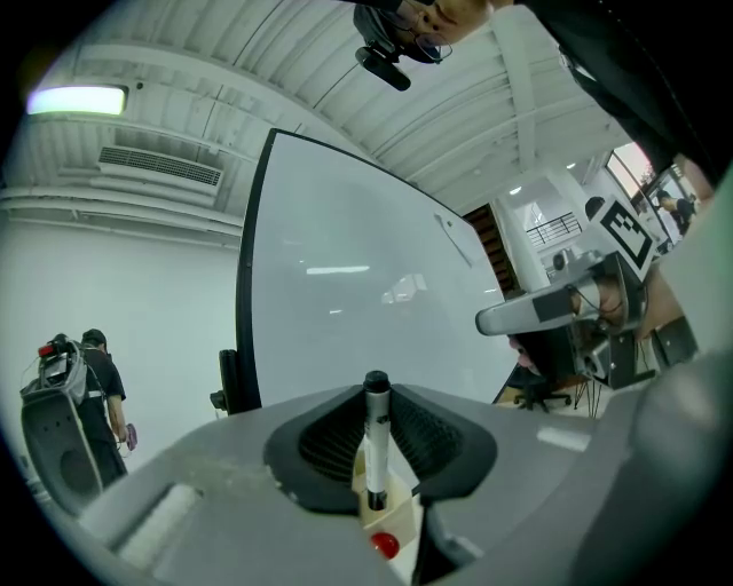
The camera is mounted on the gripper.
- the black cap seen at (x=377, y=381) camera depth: 0.097 m.
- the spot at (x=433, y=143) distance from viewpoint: 1.318 m.
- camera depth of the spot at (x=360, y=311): 0.298 m.
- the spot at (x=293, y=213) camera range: 0.284 m.
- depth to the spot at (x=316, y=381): 0.217 m.
